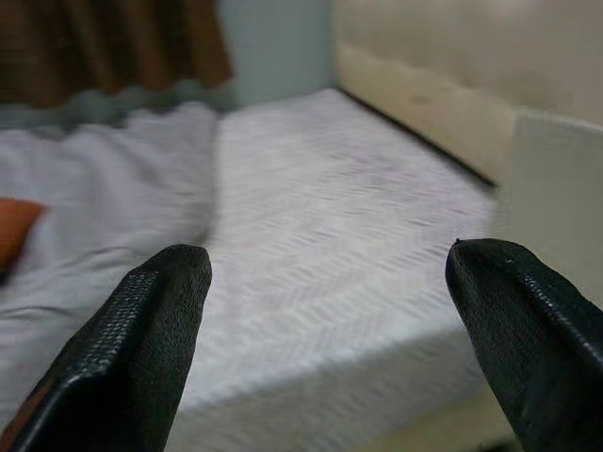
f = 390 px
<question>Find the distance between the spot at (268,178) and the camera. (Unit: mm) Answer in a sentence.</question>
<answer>Measured from the camera, the spot at (268,178) is 817 millimetres away.</answer>
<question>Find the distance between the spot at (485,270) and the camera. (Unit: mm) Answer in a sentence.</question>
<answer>Measured from the camera, the spot at (485,270) is 81 millimetres away.</answer>
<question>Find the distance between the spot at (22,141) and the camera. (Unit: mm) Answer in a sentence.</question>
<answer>Measured from the camera, the spot at (22,141) is 1013 millimetres away.</answer>
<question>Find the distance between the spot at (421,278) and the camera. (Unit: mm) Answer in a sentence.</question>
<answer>Measured from the camera, the spot at (421,278) is 524 millimetres away.</answer>
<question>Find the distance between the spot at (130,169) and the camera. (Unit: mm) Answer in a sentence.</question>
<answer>Measured from the camera, the spot at (130,169) is 844 millimetres away.</answer>
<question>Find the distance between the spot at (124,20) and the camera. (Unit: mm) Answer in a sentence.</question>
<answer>Measured from the camera, the spot at (124,20) is 928 millimetres away.</answer>
